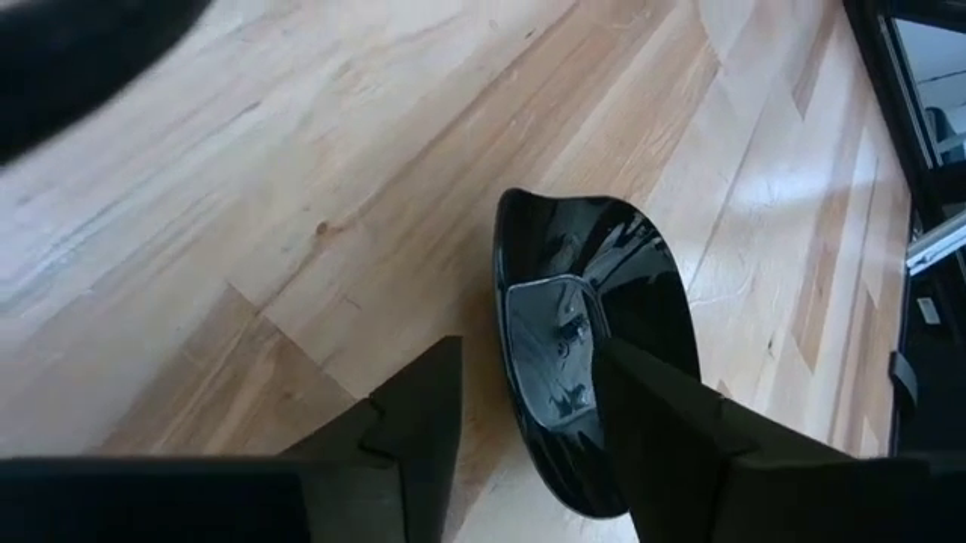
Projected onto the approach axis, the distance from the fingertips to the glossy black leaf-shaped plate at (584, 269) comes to 4.0 centimetres.
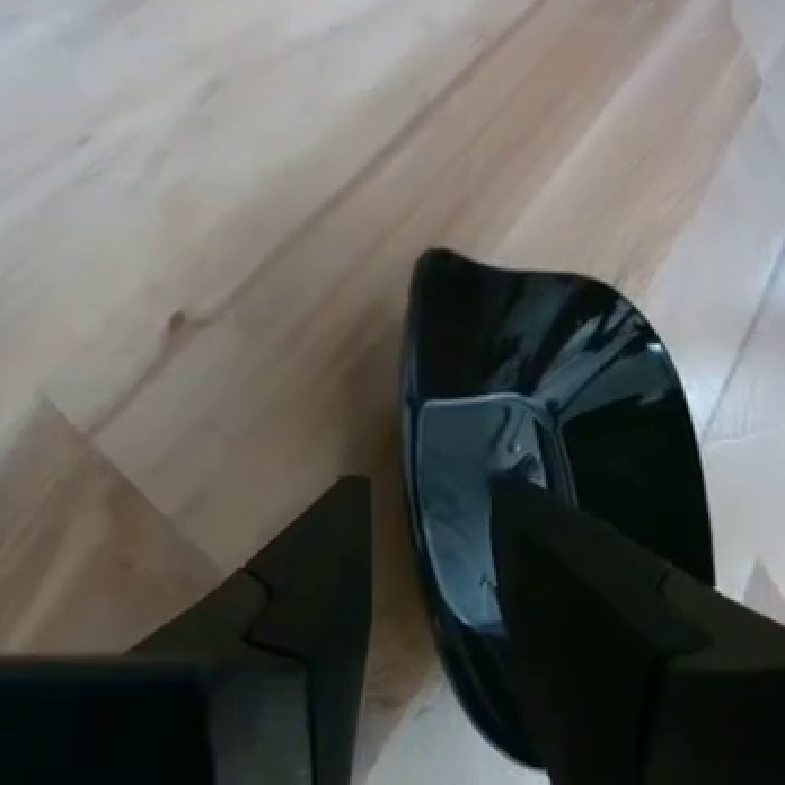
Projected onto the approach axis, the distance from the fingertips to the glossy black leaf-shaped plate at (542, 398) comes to 3.9 centimetres.
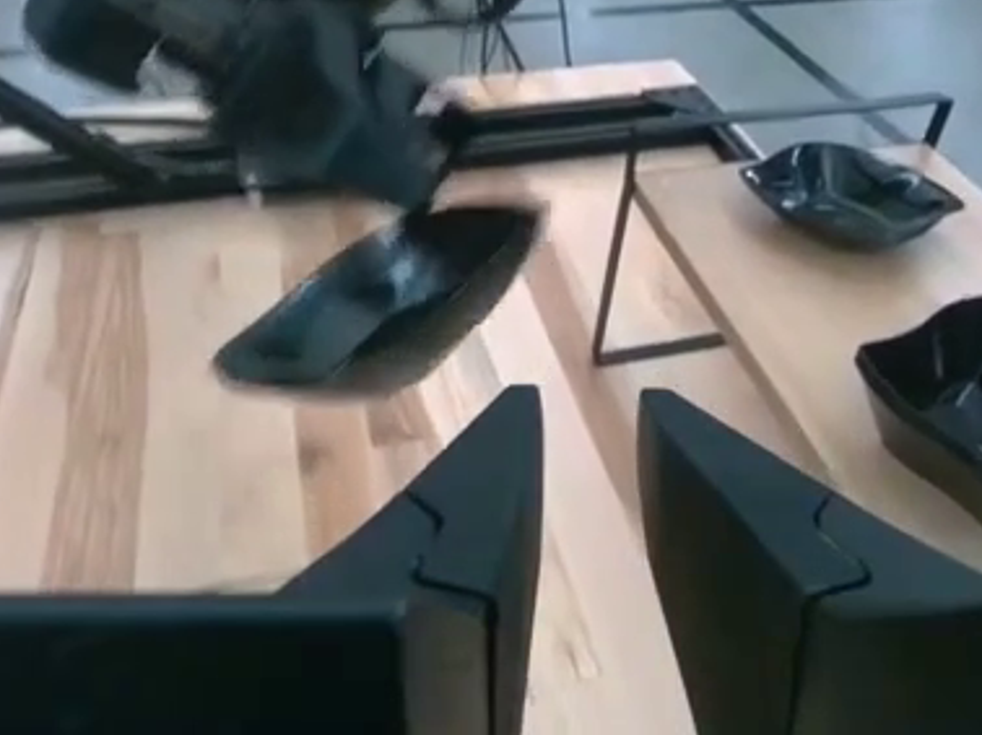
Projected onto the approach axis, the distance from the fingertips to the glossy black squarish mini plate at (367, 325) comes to 11.9 centimetres.
